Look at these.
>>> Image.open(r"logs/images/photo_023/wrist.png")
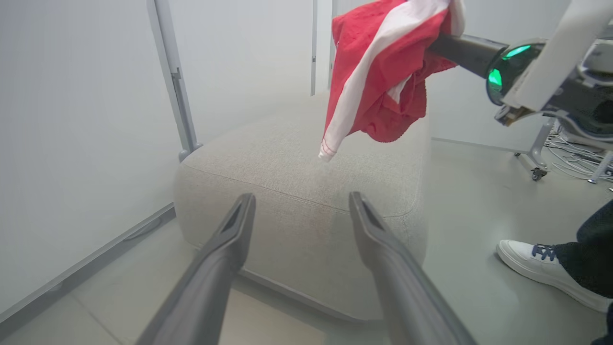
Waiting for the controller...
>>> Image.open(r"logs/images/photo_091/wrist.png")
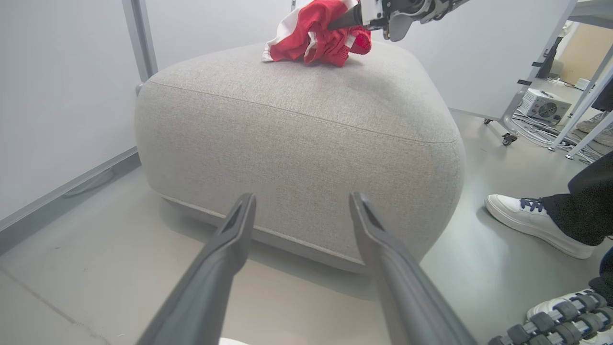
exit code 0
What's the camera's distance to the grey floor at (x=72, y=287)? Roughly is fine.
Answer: Approximately 38 centimeters
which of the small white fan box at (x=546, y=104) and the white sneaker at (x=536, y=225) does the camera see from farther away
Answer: The small white fan box
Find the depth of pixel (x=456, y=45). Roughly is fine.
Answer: Approximately 105 centimeters
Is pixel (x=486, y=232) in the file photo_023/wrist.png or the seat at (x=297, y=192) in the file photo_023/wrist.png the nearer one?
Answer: The seat at (x=297, y=192) in the file photo_023/wrist.png
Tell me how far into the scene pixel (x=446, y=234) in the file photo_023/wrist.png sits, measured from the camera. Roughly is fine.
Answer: Approximately 74 centimeters
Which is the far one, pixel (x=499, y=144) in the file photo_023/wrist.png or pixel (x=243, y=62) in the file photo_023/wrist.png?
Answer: Pixel (x=499, y=144) in the file photo_023/wrist.png
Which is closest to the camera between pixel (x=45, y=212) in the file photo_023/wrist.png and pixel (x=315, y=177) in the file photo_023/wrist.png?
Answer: Pixel (x=315, y=177) in the file photo_023/wrist.png
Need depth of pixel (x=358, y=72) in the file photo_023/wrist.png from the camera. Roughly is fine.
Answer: Approximately 18 centimeters
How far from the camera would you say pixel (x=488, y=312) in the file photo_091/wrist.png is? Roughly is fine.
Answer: Approximately 43 centimeters
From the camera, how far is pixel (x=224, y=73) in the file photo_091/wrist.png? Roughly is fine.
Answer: Approximately 36 centimeters
